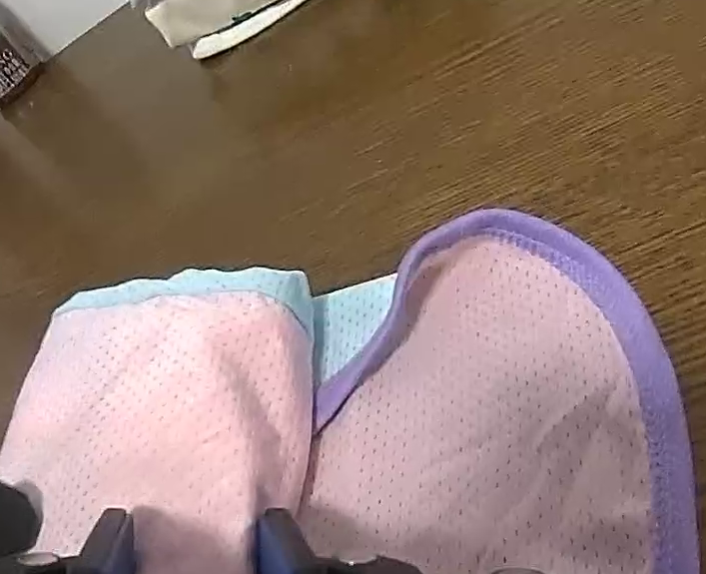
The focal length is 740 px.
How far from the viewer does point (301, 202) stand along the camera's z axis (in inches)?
10.74

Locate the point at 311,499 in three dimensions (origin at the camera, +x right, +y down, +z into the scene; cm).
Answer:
(-1.0, 5.3, 18.2)

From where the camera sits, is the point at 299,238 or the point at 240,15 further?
the point at 240,15

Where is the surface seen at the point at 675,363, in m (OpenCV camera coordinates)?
(0.075, 0.016, 0.160)

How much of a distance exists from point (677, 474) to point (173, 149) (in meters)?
0.29

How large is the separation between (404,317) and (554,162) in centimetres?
6.9

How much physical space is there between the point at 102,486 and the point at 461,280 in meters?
0.11

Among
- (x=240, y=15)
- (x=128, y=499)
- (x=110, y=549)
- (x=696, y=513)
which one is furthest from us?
(x=240, y=15)

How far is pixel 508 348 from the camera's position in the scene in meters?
0.18

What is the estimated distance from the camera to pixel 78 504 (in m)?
0.17

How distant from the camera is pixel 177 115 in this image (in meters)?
0.38

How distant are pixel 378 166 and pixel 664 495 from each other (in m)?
0.16

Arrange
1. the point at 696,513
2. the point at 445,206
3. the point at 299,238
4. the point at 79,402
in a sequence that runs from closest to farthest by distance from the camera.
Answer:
the point at 696,513
the point at 79,402
the point at 445,206
the point at 299,238

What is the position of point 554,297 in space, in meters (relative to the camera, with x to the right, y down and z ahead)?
(0.051, 0.002, 0.183)

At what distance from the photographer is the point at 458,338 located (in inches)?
7.52

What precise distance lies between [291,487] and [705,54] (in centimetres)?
18.3

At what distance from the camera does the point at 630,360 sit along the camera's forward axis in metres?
0.16

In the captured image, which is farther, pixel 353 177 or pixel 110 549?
pixel 353 177

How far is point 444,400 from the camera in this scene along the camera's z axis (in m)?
0.18

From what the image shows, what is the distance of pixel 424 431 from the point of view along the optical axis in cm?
17.9

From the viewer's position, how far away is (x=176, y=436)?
174 mm

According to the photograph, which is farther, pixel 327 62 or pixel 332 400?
pixel 327 62

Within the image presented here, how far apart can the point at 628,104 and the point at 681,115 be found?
0.02 m
